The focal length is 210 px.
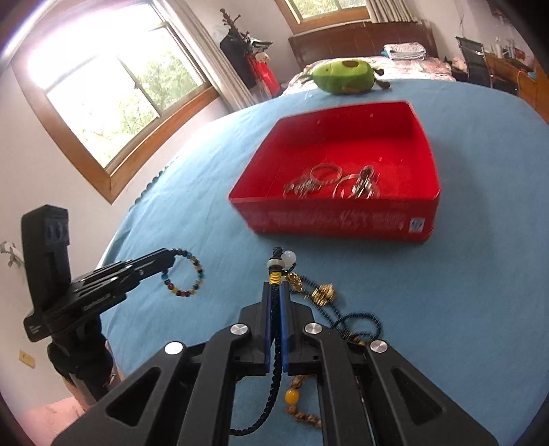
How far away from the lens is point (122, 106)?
1.106 metres

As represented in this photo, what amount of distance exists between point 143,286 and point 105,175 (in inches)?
48.20

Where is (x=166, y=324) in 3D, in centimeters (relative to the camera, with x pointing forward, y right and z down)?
(29.0, -17.5, 14.7)

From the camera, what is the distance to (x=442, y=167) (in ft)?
0.755

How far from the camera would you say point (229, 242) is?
330 mm

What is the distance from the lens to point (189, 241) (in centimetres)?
38.2

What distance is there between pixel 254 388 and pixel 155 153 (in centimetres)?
168.9

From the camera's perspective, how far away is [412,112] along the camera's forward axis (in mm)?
228

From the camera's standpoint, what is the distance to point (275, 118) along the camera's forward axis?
0.570m

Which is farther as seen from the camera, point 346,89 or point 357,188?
point 346,89

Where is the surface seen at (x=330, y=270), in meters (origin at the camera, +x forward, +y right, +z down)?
(0.232, 0.064, 0.041)

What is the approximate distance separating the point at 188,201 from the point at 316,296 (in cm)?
39.7

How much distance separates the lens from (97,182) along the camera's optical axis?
1.011 meters

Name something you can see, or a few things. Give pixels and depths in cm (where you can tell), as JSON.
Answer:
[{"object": "gold charm", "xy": [323, 291], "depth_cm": 21.6}, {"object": "red box", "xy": [325, 219], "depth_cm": 22.9}, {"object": "dark braided cord", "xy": [275, 302]}, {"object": "bracelet", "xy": [193, 276]}, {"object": "white bead", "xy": [288, 256], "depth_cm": 14.6}]

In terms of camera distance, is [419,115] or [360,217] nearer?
[360,217]

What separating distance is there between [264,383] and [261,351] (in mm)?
164

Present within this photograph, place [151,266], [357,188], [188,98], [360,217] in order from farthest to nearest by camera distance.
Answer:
[188,98] > [357,188] > [360,217] > [151,266]

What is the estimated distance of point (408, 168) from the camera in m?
0.260
